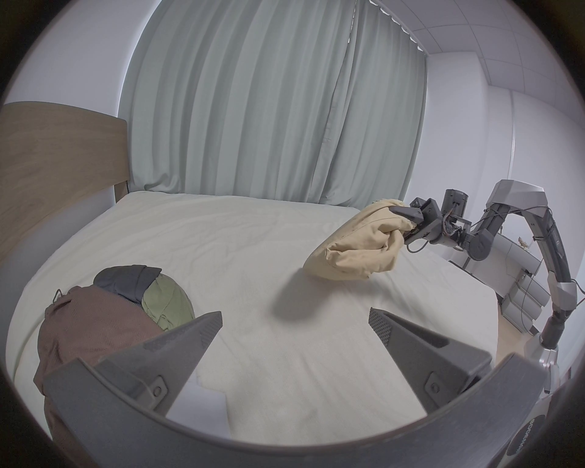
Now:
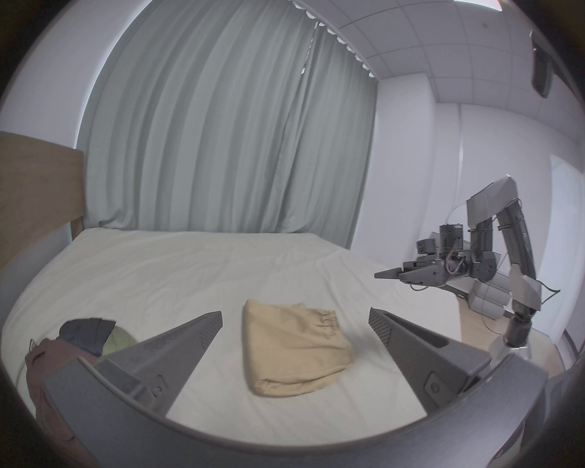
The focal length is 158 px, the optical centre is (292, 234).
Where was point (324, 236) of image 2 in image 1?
hidden
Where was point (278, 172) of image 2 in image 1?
[326, 141]
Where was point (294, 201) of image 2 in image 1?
[341, 173]
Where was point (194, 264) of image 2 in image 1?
[242, 224]
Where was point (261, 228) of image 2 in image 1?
[305, 197]
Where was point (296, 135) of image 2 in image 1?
[345, 104]
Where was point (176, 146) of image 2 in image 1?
[223, 112]
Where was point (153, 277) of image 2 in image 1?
[202, 232]
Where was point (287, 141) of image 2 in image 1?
[336, 109]
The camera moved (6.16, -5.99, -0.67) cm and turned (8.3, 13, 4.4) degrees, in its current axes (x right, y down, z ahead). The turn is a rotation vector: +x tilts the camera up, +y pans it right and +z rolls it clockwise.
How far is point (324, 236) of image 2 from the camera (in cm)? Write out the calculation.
Same point in image 1: hidden, so can't triangulate
Estimated depth ~ 190.2 cm
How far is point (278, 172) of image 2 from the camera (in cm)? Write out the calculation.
Same point in image 1: (326, 141)
Lens distortion: too large to triangulate
Estimated depth ~ 126.9 cm
